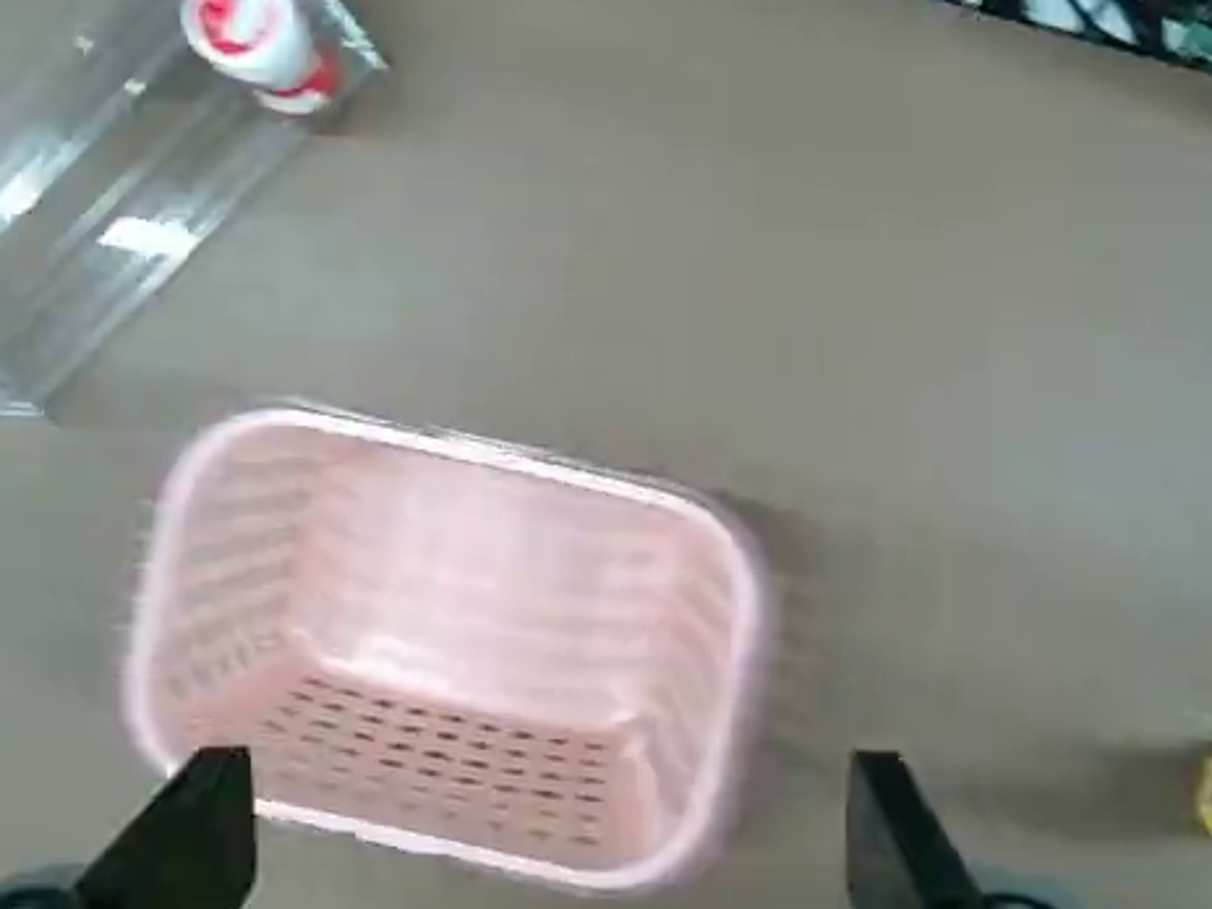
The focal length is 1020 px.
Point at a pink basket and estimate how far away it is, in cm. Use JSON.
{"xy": [481, 651], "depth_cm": 64.4}
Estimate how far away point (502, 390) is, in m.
0.65
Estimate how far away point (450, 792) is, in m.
0.54
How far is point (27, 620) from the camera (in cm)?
65.2
